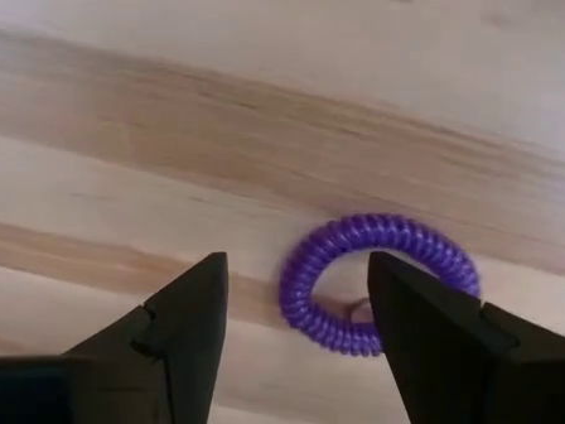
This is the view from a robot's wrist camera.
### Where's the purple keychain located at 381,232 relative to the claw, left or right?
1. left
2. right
2

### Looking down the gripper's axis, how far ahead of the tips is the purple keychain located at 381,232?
0.5 cm

